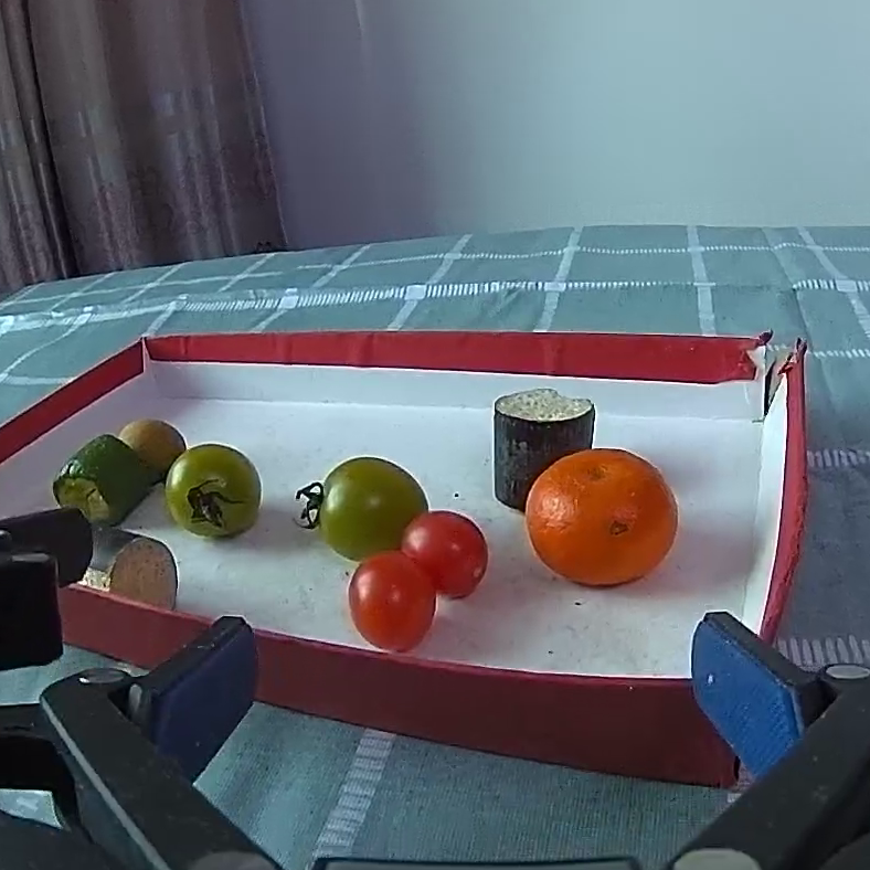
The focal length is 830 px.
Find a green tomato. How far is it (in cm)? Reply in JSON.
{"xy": [211, 480], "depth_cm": 27.8}
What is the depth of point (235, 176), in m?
1.369
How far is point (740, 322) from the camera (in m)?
0.429
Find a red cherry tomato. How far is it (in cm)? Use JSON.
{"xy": [389, 591], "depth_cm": 22.5}
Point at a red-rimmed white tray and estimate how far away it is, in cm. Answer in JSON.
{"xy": [549, 706], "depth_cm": 17.1}
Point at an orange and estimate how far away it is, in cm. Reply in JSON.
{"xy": [604, 521], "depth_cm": 23.3}
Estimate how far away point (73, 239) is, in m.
1.066
